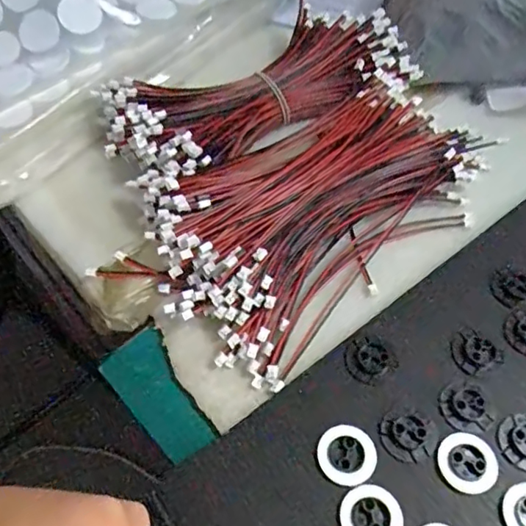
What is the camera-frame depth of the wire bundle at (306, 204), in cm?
34.3
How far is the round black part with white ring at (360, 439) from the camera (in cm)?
26.7
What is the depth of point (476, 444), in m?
0.263
